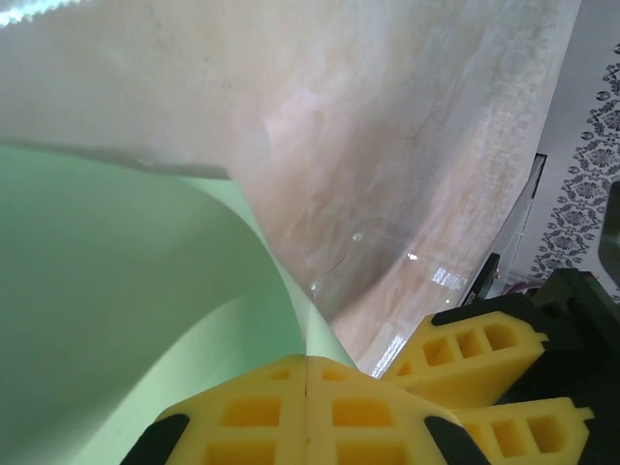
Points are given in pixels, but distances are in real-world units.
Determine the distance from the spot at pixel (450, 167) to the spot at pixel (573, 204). roughly 53.3cm
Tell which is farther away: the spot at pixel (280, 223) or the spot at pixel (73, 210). the spot at pixel (280, 223)
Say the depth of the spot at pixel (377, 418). roughly 7.1cm
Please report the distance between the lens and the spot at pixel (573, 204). roughly 62.0cm
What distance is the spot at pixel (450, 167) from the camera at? roughly 22.4cm
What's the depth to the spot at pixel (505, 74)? roughly 24.9cm
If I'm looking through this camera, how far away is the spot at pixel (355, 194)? roughly 14.2cm
